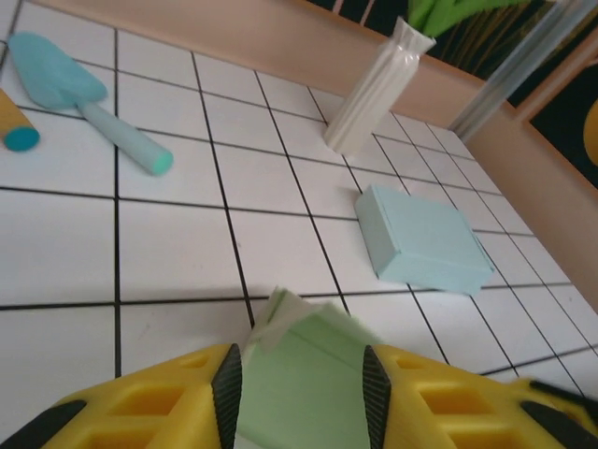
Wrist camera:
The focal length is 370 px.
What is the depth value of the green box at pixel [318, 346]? 0.299 metres
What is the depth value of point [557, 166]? 0.707 metres
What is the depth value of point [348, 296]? 0.365 metres
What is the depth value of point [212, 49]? 0.566 metres
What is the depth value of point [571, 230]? 0.674 metres
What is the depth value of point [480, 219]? 0.612 metres
